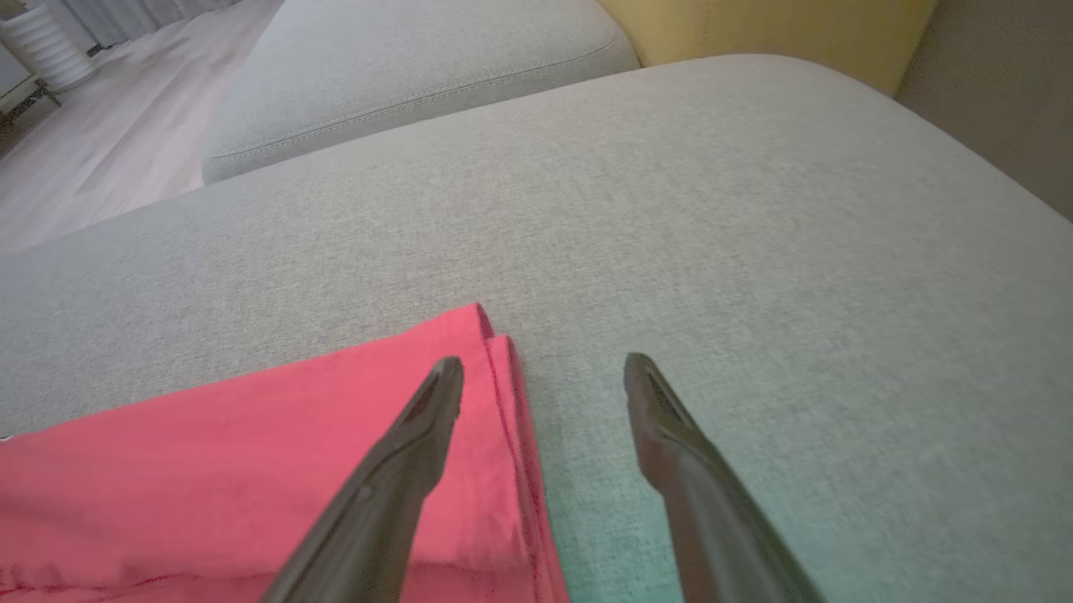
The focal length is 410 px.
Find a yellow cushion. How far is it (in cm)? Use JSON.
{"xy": [851, 34], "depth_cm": 42.2}
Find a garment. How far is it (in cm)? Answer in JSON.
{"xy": [165, 495], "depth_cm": 13.7}
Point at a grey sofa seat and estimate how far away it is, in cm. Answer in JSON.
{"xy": [706, 212], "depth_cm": 21.1}
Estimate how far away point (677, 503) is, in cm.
7.4
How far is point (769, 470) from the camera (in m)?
0.139
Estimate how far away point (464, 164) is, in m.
0.268
